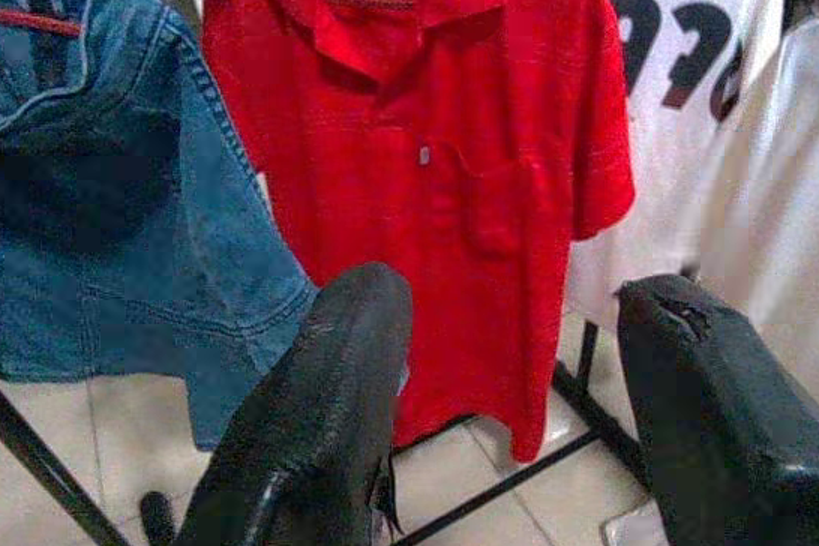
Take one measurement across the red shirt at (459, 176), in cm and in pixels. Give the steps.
Actual size ≈ 34.0 cm
Opposite edges: (266, 176), (630, 176)
Apparent size = 630 - 266 = 364 px
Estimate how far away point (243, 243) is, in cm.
37.3
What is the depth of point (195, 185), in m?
0.353
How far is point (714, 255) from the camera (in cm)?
67.6
